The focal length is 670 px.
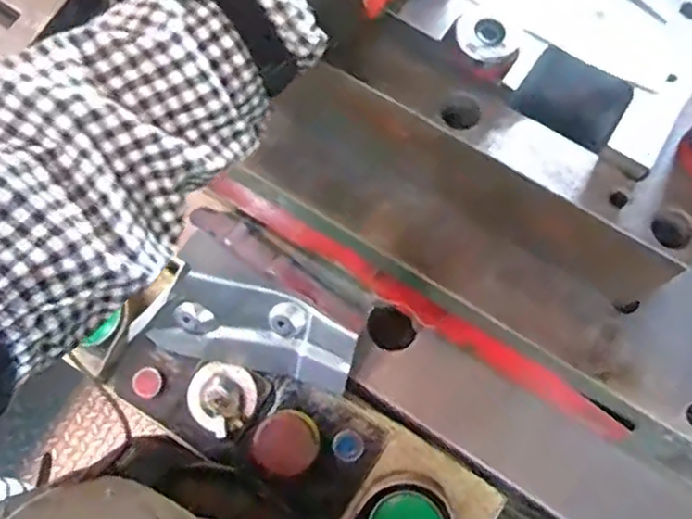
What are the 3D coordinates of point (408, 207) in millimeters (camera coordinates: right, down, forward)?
(50, -42, 542)

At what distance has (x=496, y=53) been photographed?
0.437 m

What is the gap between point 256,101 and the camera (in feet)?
1.267

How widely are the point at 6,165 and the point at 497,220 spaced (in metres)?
0.366

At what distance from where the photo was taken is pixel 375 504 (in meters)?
0.614

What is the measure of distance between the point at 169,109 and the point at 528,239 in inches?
12.24

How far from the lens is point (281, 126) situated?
1.938 feet

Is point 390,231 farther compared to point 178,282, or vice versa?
point 178,282

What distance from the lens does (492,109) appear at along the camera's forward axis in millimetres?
464

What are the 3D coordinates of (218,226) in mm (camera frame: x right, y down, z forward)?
(-126, -32, 660)

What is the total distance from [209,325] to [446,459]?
0.258 metres

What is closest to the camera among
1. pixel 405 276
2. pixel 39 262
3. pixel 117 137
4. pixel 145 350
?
pixel 39 262

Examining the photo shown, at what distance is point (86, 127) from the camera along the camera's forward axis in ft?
1.024

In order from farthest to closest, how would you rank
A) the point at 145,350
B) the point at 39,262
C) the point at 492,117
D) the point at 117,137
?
the point at 145,350 > the point at 492,117 > the point at 117,137 > the point at 39,262

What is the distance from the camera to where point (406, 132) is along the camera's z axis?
0.546 meters

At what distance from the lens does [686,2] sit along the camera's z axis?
67.8cm

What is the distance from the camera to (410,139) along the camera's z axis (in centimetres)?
54.3

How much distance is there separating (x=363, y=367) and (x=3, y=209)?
42.9cm

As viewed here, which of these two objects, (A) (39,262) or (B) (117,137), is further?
(B) (117,137)

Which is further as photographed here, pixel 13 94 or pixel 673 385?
pixel 673 385

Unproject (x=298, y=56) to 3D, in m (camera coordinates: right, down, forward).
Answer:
(-0.027, -0.115, 0.379)

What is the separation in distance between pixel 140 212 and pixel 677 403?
1.336 ft

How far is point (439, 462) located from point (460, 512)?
1.91 inches
